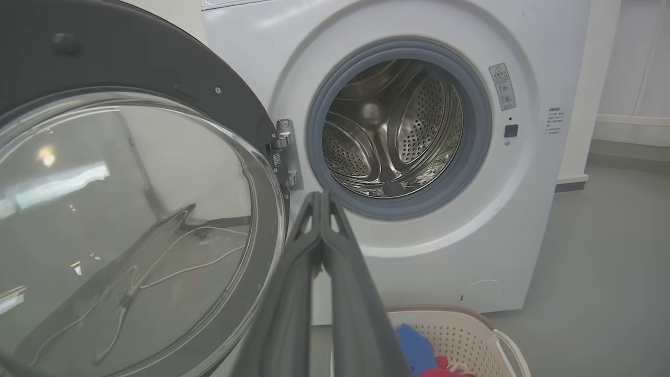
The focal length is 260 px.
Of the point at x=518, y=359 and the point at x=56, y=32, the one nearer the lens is the point at x=56, y=32.
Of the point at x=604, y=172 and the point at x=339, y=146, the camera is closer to the point at x=339, y=146.
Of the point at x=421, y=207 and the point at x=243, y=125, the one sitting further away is the point at x=421, y=207.
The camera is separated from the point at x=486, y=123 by 18.0 inches.
